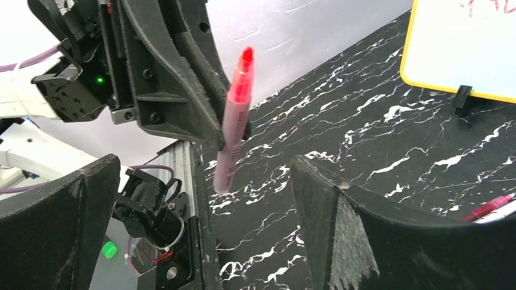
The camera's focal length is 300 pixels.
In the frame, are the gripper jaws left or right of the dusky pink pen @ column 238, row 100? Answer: Left
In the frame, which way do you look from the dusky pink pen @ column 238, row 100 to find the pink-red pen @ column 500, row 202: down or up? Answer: Down
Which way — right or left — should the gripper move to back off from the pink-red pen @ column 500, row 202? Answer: Left
